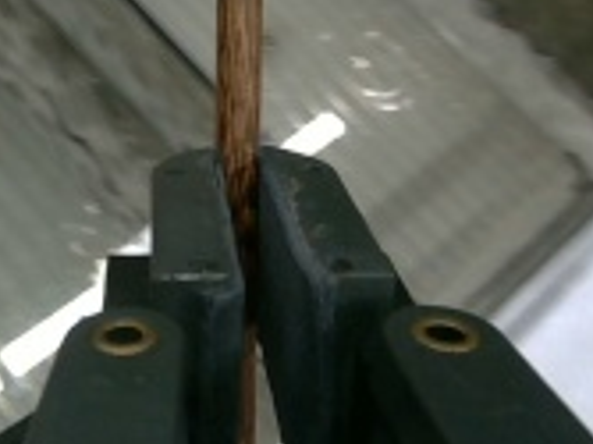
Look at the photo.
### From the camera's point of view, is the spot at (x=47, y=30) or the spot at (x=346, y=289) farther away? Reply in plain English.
In terms of distance to the camera, between the spot at (x=346, y=289) and the spot at (x=47, y=30) the larger belongs to the spot at (x=47, y=30).

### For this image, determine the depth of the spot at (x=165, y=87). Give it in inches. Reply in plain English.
From the viewpoint of this photo, the spot at (x=165, y=87) is 9.3 inches away.

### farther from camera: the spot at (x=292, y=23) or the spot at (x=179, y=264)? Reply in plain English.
Between the spot at (x=292, y=23) and the spot at (x=179, y=264), the more distant from the lens is the spot at (x=292, y=23).

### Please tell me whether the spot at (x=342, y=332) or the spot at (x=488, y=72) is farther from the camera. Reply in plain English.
For the spot at (x=342, y=332) versus the spot at (x=488, y=72), the deeper object is the spot at (x=488, y=72).

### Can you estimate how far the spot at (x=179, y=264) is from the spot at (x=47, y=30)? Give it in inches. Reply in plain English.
The distance from the spot at (x=47, y=30) to the spot at (x=179, y=264) is 6.9 inches.

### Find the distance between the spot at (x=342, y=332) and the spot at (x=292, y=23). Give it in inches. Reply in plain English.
The spot at (x=292, y=23) lies at a distance from the spot at (x=342, y=332) of about 11.0 inches.

